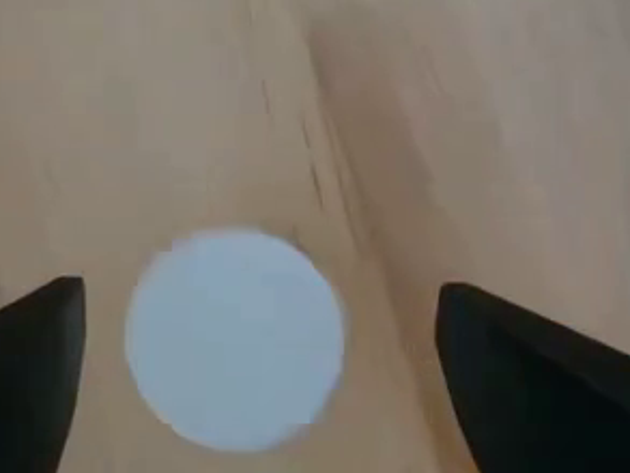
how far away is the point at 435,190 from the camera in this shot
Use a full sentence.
In this image, the depth of the point at 435,190 is roughly 217mm.
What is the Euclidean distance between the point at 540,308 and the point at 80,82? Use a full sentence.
In the real scene, the point at 540,308 and the point at 80,82 are separated by 155mm, point to point.
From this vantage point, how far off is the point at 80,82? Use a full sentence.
Relative to the camera, the point at 80,82 sits at a depth of 208mm.
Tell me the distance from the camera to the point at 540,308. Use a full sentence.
From the viewpoint of this photo, the point at 540,308 is 219mm away.
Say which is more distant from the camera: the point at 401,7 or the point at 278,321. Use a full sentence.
Of the two, the point at 401,7 and the point at 278,321, the farther is the point at 401,7.
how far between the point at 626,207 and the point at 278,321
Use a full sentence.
The actual distance between the point at 626,207 and the point at 278,321 is close to 128mm.
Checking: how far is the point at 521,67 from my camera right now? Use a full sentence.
Seen from the camera, the point at 521,67 lies at a depth of 219mm.
